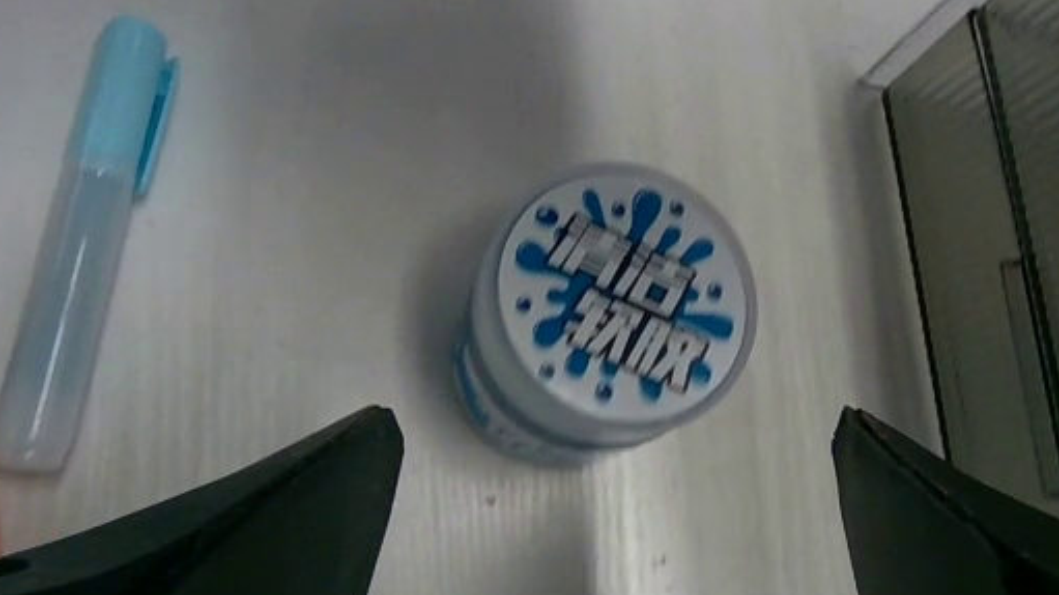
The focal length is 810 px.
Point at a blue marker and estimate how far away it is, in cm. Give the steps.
Pixel: (73, 245)
Edge pixels: (21, 473), (147, 24)
Span in pixels = sqrt((147 - 21)^2 + (473 - 24)^2) = 466 px
Actual span: about 11.9 cm
Distance = focal length * actual span / span in pixels = 810 * 11.9 / 466 = 20.7 cm
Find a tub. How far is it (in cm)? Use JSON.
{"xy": [608, 312], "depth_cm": 18.0}
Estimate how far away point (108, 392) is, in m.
0.205
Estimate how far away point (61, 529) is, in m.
0.195
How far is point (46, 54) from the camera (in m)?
0.219
